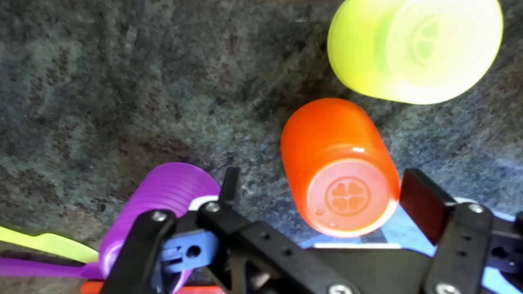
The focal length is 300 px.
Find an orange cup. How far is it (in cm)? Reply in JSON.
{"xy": [338, 164], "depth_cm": 15.9}
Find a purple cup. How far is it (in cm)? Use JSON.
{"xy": [177, 183], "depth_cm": 22.4}
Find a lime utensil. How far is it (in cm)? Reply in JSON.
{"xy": [50, 243], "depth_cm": 28.7}
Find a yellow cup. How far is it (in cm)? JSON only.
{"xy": [413, 48], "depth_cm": 13.3}
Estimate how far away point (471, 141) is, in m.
0.23
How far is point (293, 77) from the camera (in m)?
0.22
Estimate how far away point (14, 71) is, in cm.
23.5
